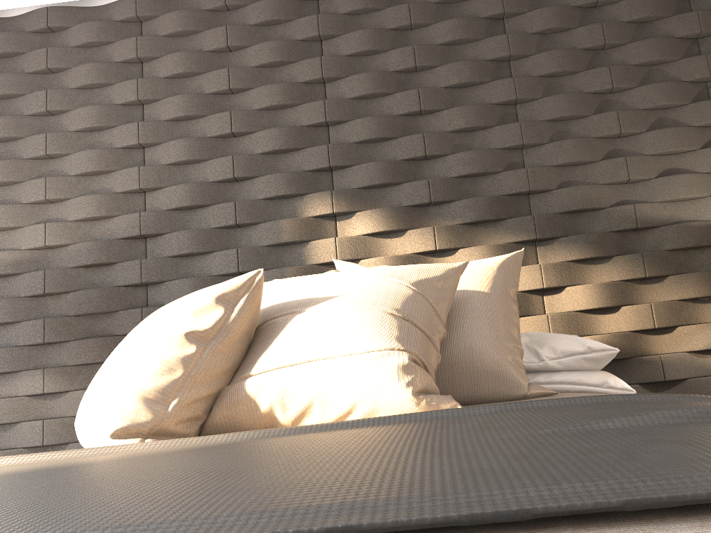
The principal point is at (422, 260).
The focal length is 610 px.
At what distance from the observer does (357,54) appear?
103 inches

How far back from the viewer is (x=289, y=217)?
252 centimetres

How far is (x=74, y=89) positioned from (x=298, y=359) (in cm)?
205

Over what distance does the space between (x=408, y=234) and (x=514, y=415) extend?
62.6 inches

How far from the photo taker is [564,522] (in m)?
0.45

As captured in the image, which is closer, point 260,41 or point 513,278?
point 513,278

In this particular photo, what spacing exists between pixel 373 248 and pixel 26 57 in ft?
5.84

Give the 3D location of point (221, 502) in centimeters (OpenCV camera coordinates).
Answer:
(-17, 21, 52)

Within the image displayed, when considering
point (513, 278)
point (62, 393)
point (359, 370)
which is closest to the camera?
point (359, 370)

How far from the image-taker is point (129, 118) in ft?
8.64

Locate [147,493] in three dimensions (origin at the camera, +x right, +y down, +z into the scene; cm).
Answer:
(-27, 23, 60)

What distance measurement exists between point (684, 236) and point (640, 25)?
94 centimetres

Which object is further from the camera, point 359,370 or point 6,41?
point 6,41

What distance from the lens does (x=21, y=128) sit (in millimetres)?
2627

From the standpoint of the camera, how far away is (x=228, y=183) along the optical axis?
8.41 feet

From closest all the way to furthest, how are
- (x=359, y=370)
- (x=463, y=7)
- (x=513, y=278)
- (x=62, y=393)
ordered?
1. (x=359, y=370)
2. (x=513, y=278)
3. (x=62, y=393)
4. (x=463, y=7)

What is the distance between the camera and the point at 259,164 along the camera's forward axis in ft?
8.38

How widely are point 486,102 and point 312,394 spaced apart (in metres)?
1.65

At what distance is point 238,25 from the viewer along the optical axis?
2.66m

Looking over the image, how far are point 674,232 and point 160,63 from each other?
228 cm

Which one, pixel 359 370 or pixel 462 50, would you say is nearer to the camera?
pixel 359 370

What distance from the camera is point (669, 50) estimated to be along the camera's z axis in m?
2.54

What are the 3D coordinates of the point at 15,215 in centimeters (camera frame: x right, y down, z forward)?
(-170, -19, 255)
